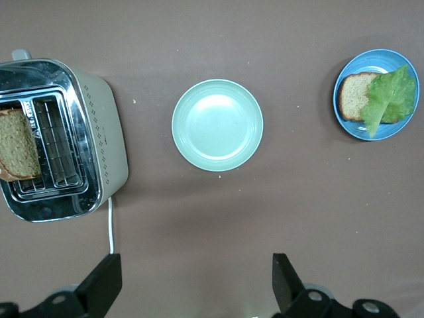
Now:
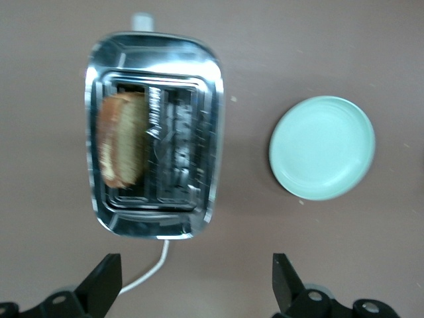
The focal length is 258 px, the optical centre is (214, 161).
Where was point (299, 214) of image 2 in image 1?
[222, 187]
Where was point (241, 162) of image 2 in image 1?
[156, 153]
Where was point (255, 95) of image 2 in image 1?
[151, 94]
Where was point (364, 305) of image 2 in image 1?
on the gripper
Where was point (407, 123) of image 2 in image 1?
[292, 87]
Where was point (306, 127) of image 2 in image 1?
[201, 110]
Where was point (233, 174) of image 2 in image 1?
[153, 164]
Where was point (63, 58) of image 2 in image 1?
out of view
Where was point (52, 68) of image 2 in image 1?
out of view
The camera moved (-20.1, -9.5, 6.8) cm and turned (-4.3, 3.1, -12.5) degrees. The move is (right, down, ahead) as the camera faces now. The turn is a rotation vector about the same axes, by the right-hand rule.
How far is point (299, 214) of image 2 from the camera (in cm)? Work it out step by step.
In image 1: (222, 187)
Lens distortion: small
Without the rotation = (222, 187) rotated by (4.3, -3.1, 12.5) degrees = (204, 167)
Shift in x = 204 - 299 = -95 px
Pixels from centre = 204 - 214 = -10 px
Depth = (focal length * move right - pixels from centre * move ahead) / shift = (258 * (-20.1) - (-10) * 6.8) / (-95) = (-5185.8 - (-68)) / (-95) = -5117.8 / (-95) = 53.9 cm
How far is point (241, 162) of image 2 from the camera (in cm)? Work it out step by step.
In image 1: (156, 153)
Lens distortion: small
Without the rotation = (156, 153) rotated by (4.3, -3.1, 12.5) degrees = (146, 119)
Shift in x = 146 - 241 = -95 px
Pixels from centre = 146 - 214 = -68 px
Depth = (focal length * move right - pixels from centre * move ahead) / shift = (258 * (-20.1) - (-68) * 6.8) / (-95) = (-5185.8 - (-462.4)) / (-95) = -4723.4 / (-95) = 49.7 cm
